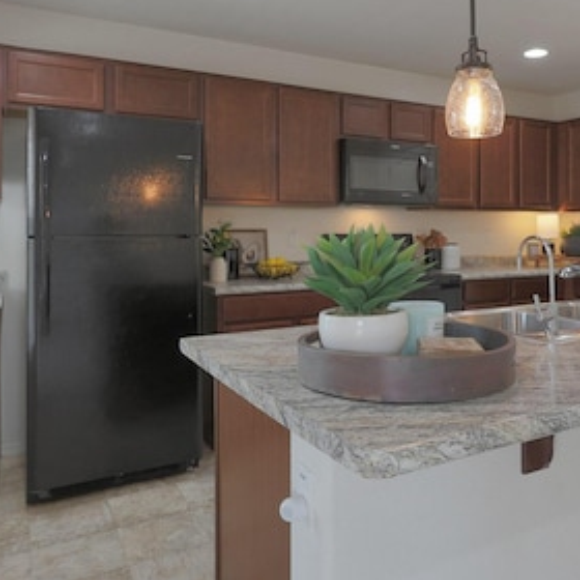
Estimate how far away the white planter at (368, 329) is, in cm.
116.3
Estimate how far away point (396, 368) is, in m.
1.082
